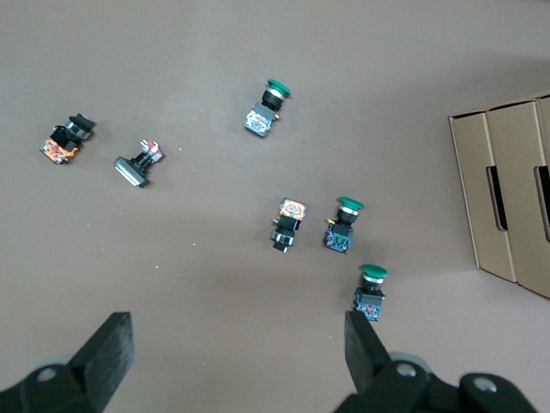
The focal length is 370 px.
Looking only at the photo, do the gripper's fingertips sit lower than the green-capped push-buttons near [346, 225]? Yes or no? Yes.
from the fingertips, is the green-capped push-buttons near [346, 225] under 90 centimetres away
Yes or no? Yes.
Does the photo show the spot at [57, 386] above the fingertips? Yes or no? No.
